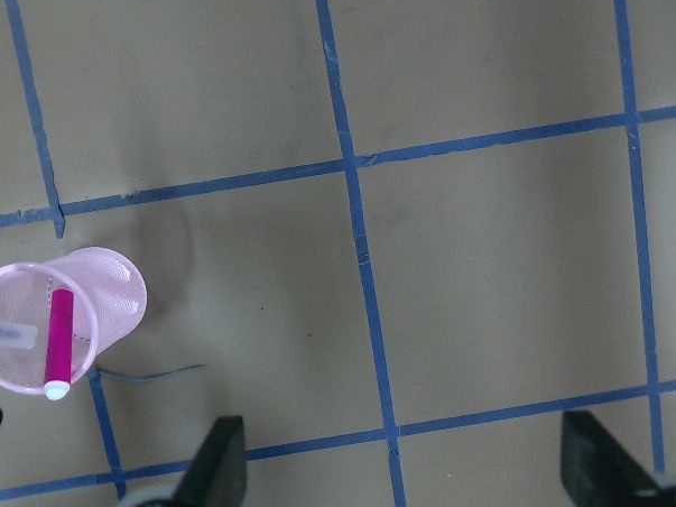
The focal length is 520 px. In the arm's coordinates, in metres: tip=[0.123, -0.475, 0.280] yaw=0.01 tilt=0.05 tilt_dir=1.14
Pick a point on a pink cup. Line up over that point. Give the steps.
Pink cup: at (105, 283)
Going straight down, the gripper lands at: (368, 283)
Gap right in the image ≈ -0.196 m
Gap up in the image ≈ 0.015 m
Image right, in the arm's axes = (cos(yaw), sin(yaw)) = (cos(0.01), sin(0.01)) = (1.000, 0.010)
Image up, in the arm's axes = (-sin(yaw), cos(yaw)) = (-0.010, 1.000)
Move = gap right * image right + gap up * image up = -0.196 * (1.000, 0.010) + 0.015 * (-0.010, 1.000) = (-0.196, 0.013) m
Goal = tip + move = (0.123, -0.475) + (-0.196, 0.013) = (-0.073, -0.462) m
Length of the move = sqrt((-0.196)^2 + 0.013^2) = 0.196 m
Lined up to begin with (within 0.02 m)? 0.196 >= 0.02, so no
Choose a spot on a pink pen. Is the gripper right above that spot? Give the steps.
Pink pen: at (58, 363)
Going straight down, the gripper lands at: (368, 283)
Gap right in the image ≈ -0.211 m
Gap up in the image ≈ -0.033 m
Image right, in the arm's axes = (cos(yaw), sin(yaw)) = (cos(0.01), sin(0.01)) = (1.000, 0.010)
Image up, in the arm's axes = (-sin(yaw), cos(yaw)) = (-0.010, 1.000)
Move = gap right * image right + gap up * image up = -0.211 * (1.000, 0.010) + (-0.033) * (-0.010, 1.000) = (-0.211, -0.035) m
Goal = tip + move = (0.123, -0.475) + (-0.211, -0.035) = (-0.088, -0.510) m
Length of the move = sqrt((-0.211)^2 + (-0.035)^2) = 0.214 m
Lined up (within 0.02 m)? 0.214 >= 0.02, so no
